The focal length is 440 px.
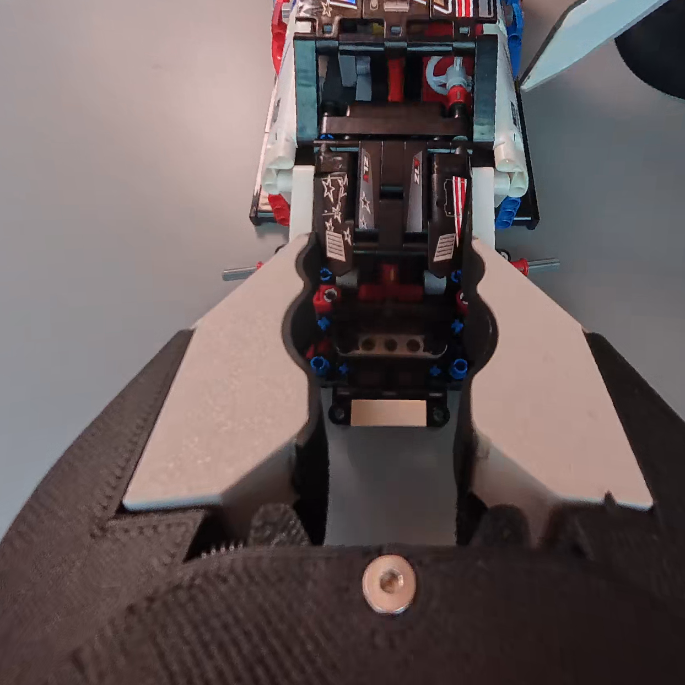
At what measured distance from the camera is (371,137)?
14.6 centimetres

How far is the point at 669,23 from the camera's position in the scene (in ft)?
0.624

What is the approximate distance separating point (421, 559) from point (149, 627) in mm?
30

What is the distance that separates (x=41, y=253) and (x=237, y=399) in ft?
0.581

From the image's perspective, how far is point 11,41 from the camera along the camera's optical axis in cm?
25.4

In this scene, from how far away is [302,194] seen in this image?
0.151 meters

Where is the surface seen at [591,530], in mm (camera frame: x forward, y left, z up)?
(60, -34, -24)

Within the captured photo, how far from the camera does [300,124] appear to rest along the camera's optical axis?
0.495ft

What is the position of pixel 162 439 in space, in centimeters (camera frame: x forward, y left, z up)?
(7.7, 2.7, -1.4)

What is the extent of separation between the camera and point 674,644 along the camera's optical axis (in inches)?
1.85

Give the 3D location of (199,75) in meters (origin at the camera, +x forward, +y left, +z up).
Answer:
(0.234, 0.076, 0.148)

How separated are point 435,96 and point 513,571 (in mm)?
160

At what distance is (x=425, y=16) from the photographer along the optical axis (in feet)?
0.458

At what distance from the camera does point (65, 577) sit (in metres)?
0.063

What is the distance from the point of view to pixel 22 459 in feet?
0.601

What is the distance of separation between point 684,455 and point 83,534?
87mm
